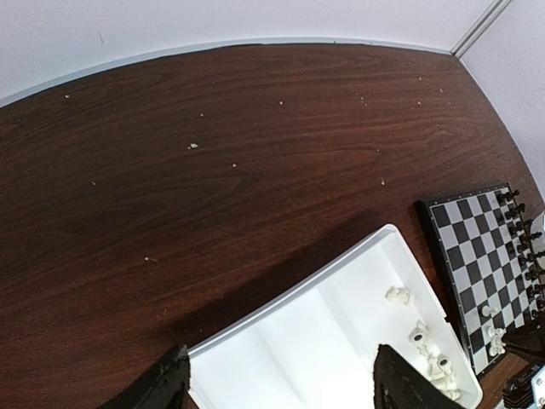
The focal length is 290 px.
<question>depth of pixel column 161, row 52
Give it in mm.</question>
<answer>366 mm</answer>
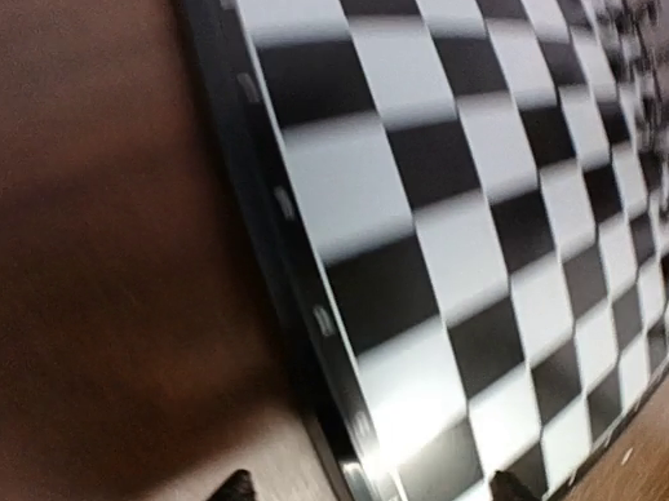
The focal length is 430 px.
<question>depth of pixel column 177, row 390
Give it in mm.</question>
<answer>110 mm</answer>
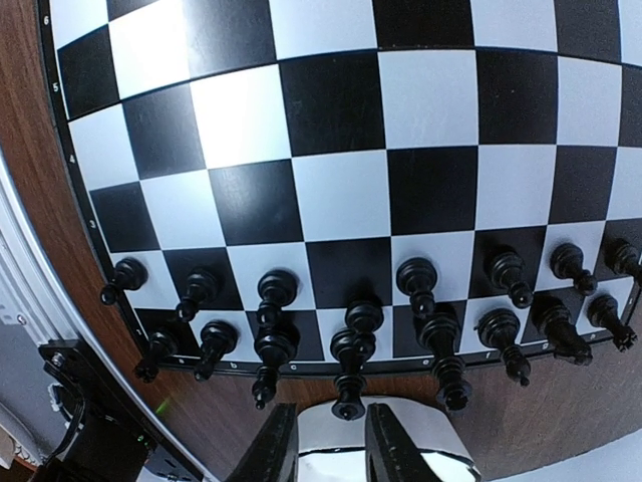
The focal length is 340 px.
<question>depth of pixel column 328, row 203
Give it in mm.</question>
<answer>117 mm</answer>
